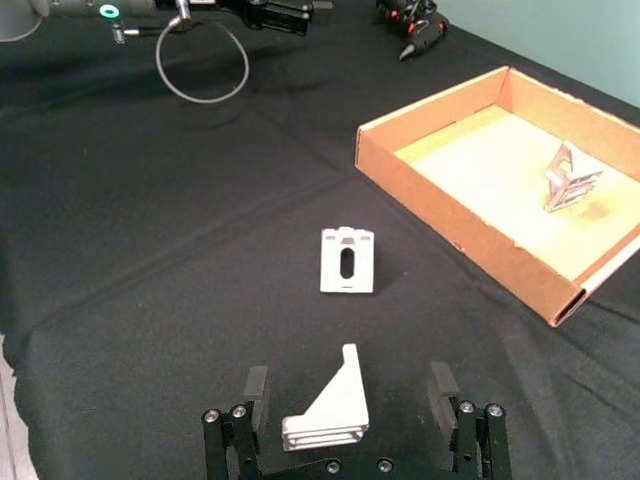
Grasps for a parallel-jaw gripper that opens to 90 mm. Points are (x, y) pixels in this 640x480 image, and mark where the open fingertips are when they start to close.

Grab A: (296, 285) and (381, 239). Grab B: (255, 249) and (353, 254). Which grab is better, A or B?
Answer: A

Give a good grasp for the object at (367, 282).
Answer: [[304, 269], [386, 270]]

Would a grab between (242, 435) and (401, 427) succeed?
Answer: Yes

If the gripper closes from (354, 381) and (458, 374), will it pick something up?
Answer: No

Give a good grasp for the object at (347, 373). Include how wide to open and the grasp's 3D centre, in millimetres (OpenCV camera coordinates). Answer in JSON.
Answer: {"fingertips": [[264, 422], [377, 410]], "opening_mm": 59, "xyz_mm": [1, 91, 204]}

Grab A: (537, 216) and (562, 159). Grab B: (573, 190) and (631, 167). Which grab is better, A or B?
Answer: A

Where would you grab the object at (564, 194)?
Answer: [[529, 161], [585, 211]]

